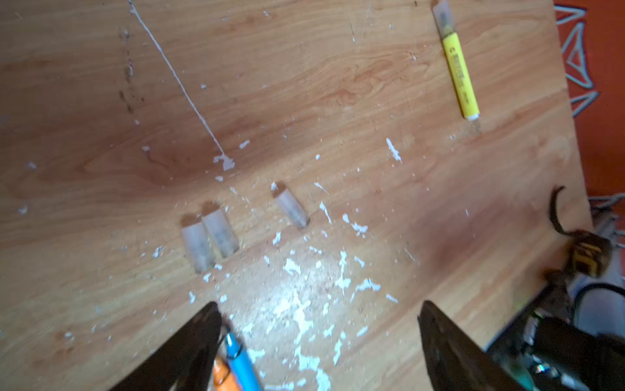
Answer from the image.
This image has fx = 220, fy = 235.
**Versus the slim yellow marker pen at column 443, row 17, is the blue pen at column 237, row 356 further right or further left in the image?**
Left.

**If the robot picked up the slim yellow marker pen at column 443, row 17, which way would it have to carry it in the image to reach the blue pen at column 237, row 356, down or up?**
Down.

